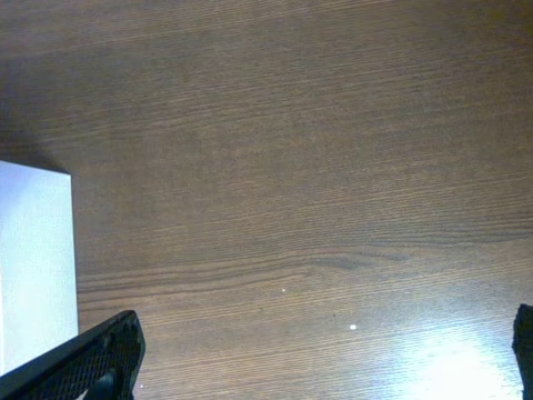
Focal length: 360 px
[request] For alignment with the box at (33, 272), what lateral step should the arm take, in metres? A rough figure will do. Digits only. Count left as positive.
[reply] 0.24
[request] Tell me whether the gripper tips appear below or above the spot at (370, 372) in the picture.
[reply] above
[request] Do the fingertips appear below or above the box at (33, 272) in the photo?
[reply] below
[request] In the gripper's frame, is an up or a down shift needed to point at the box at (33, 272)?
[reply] down
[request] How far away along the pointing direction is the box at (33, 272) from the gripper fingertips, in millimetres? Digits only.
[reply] 177
